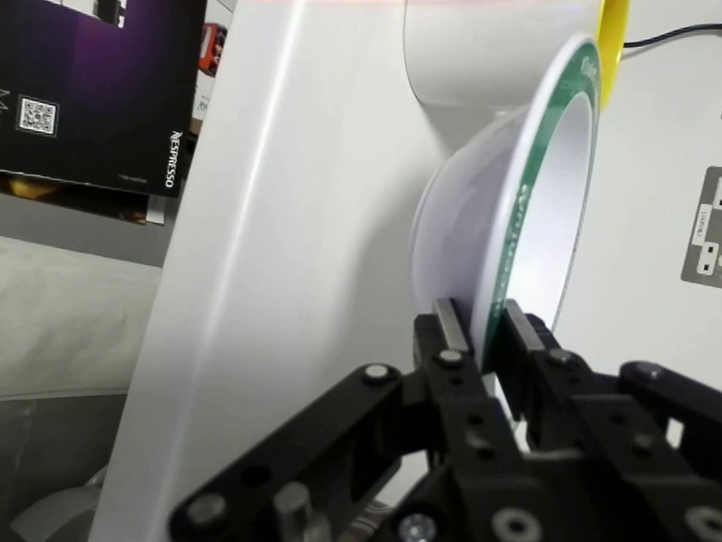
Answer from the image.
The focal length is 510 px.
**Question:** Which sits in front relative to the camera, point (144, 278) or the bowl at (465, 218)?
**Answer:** bowl at (465, 218)

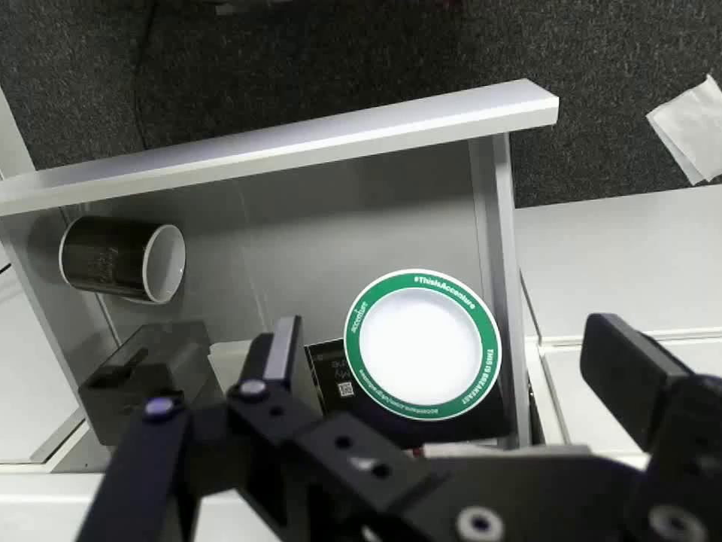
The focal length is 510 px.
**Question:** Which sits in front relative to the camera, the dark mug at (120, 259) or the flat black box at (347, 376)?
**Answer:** dark mug

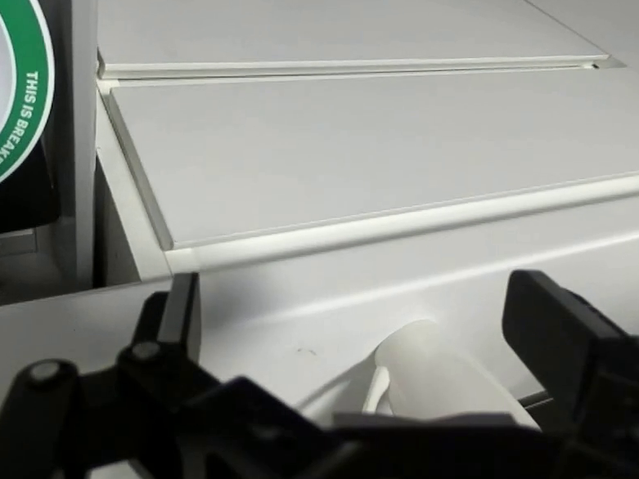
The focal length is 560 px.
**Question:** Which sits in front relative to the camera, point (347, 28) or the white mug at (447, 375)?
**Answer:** white mug at (447, 375)

